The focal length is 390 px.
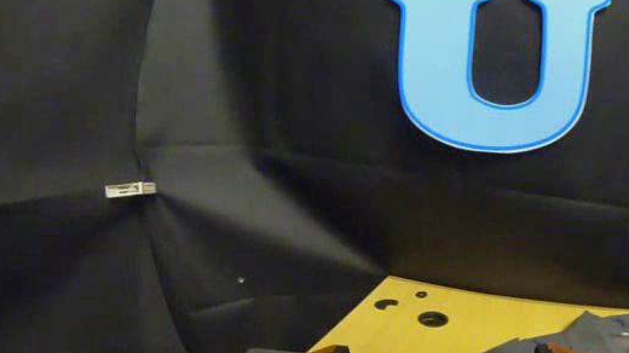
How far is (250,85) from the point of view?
75.3 cm

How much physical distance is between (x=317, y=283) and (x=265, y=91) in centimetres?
45.4

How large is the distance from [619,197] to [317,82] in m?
0.555

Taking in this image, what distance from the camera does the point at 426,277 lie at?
0.716m

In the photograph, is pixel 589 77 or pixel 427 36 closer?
pixel 589 77

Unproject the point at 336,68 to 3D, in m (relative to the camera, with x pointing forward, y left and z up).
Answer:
(0.642, -0.030, 0.208)

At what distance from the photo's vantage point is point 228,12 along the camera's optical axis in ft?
2.384

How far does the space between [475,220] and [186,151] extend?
1.861ft

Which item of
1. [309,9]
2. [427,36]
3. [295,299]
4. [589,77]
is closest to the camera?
[589,77]

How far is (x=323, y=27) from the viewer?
0.632 metres

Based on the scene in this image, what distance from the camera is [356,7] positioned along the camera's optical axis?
0.591 meters

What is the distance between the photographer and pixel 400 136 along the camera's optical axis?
619 mm

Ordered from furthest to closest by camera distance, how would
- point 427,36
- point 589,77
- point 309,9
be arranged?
1. point 309,9
2. point 427,36
3. point 589,77

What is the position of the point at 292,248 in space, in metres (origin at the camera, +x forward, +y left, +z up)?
(0.792, 0.051, -0.166)

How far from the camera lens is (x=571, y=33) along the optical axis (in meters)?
0.424

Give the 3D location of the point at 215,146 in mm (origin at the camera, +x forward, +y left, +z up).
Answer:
(771, 203, 66)

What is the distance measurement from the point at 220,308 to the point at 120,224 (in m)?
0.288

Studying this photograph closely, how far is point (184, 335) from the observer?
2.497 ft

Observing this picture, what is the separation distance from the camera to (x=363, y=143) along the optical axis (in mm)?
660

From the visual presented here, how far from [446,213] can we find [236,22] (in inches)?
23.16

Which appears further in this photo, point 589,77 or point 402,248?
point 402,248

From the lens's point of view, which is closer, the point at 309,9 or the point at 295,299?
the point at 309,9

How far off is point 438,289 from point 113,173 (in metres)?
0.680
